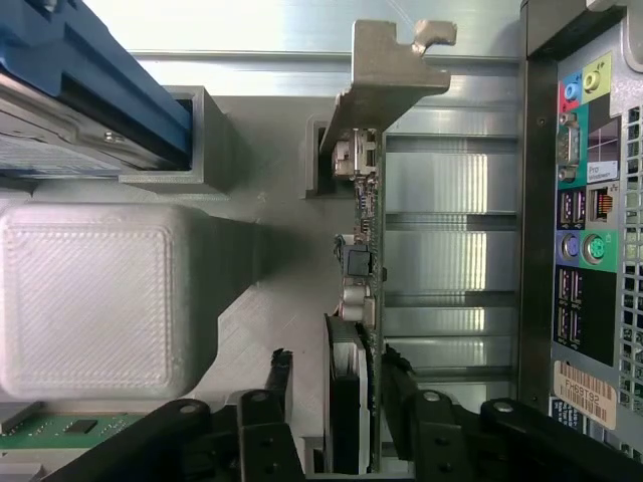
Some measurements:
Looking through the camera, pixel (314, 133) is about 15.3 centimetres away.
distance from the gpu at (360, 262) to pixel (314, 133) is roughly 5.9 centimetres
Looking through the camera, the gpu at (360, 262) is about 12.4 centimetres away.
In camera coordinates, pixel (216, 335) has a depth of 7.0 centimetres.
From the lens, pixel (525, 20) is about 18.4 centimetres away.
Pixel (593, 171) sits 16.2 centimetres from the camera.
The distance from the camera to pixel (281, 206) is 19.4 centimetres.
